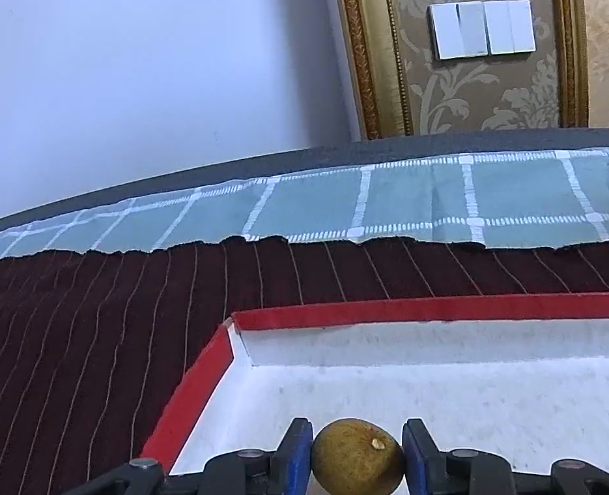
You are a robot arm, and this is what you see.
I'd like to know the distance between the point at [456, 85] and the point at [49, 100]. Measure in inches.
A string stretched from the point at [456, 85] to the point at [49, 100] would measure 26.7 in.

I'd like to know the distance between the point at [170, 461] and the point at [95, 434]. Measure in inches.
A string stretched from the point at [170, 461] to the point at [95, 434] would measure 3.1 in.

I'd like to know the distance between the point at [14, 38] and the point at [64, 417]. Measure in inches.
A string stretched from the point at [14, 38] to the point at [64, 417] would measure 29.3 in.

